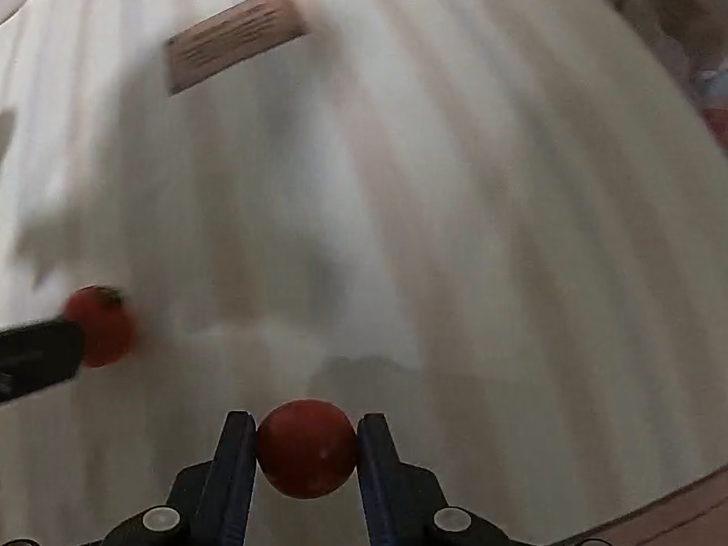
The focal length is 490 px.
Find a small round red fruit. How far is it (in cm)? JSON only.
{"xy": [305, 449], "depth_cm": 11.0}
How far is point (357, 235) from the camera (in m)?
0.174
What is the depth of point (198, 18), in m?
0.238
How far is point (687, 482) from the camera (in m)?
0.115
